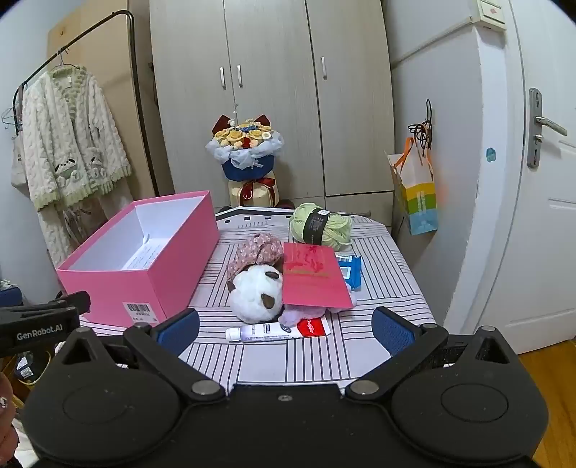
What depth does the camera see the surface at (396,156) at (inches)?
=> 34.8 in
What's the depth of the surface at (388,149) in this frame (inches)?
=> 44.4 in
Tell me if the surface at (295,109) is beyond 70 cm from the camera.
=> yes
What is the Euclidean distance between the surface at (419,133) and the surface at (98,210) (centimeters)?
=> 163.4 cm
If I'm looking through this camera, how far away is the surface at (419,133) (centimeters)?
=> 77.9 cm
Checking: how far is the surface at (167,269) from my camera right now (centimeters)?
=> 35.0 cm
